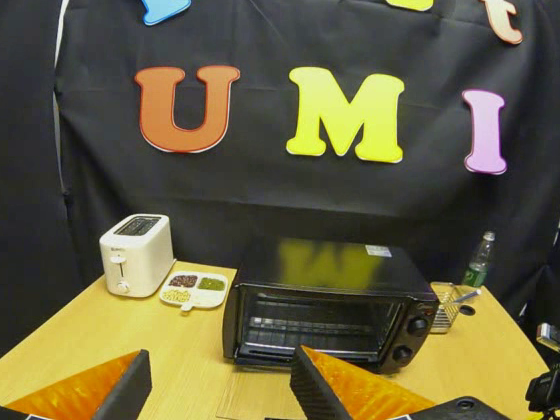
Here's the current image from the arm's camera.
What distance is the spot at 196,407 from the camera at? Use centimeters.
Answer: The spot at 196,407 sits about 34.7 cm away.
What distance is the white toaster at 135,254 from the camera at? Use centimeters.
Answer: The white toaster at 135,254 sits about 57.1 cm away.
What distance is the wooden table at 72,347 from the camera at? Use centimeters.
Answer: The wooden table at 72,347 sits about 40.5 cm away.
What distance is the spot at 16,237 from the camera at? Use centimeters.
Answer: The spot at 16,237 sits about 61.7 cm away.
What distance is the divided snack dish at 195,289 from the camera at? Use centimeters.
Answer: The divided snack dish at 195,289 sits about 65.9 cm away.
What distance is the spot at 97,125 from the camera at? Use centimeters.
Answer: The spot at 97,125 sits about 76.2 cm away.
